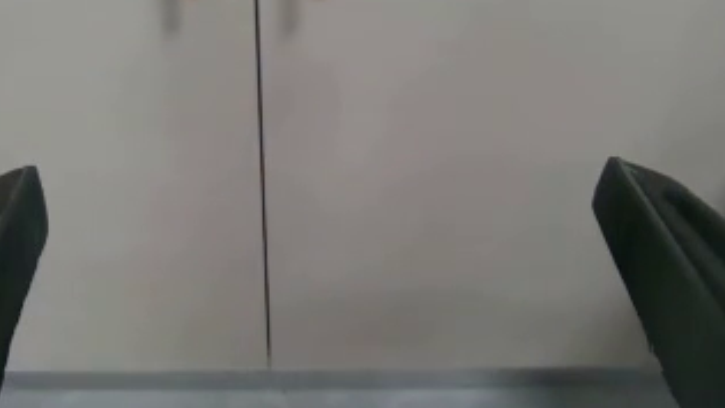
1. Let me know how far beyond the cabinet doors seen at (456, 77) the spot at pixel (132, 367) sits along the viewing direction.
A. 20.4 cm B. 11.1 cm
A
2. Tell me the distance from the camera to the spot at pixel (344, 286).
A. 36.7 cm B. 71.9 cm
B
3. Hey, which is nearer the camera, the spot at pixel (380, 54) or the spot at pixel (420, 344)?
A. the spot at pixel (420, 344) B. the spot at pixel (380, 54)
B
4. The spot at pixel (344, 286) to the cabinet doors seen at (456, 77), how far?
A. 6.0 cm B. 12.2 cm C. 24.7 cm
C
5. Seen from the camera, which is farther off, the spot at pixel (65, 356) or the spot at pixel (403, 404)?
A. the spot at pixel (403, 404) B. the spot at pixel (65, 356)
A
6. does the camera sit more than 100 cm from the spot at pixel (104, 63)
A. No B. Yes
A
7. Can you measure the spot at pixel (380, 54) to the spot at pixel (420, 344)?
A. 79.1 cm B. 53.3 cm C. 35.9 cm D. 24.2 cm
C
